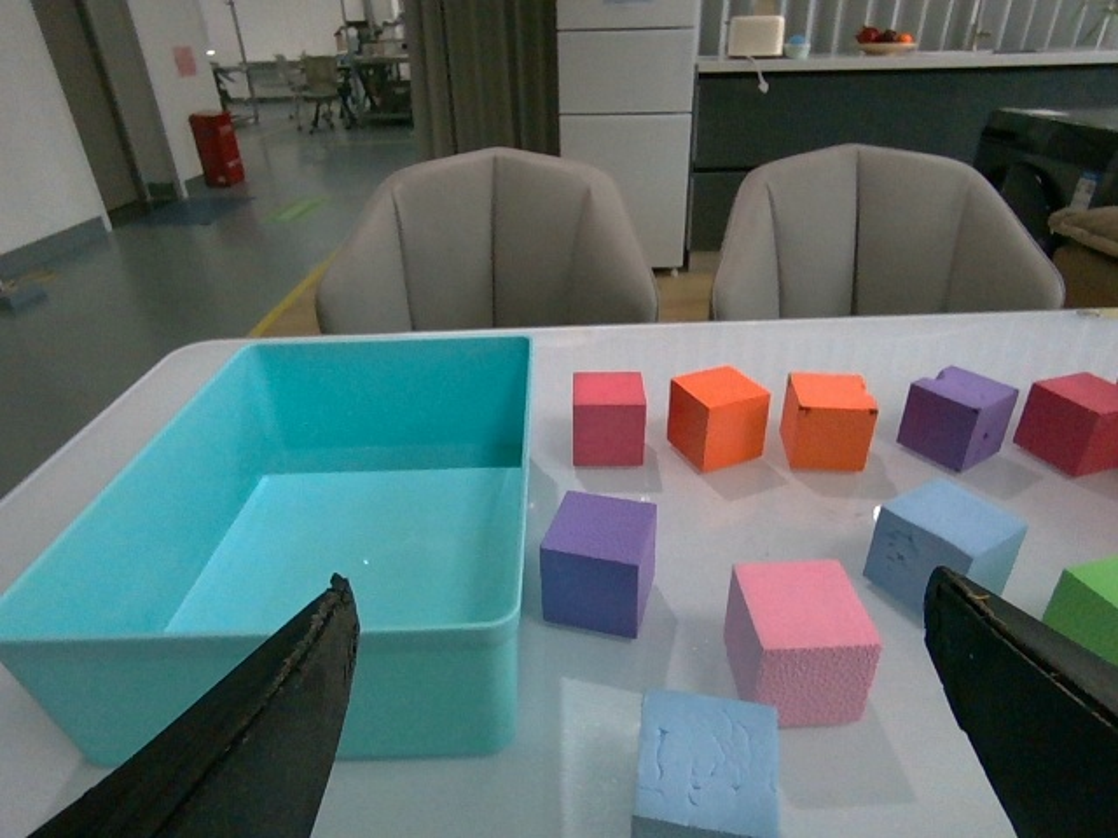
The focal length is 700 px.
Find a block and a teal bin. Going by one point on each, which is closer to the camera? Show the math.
Block: at (800, 638), depth ≈ 34.0 cm
Teal bin: at (367, 461), depth ≈ 60.3 cm
Depths: 34.0 < 60.3
Closer: block
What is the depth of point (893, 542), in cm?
43.0
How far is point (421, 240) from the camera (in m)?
1.04
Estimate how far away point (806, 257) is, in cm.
103.9
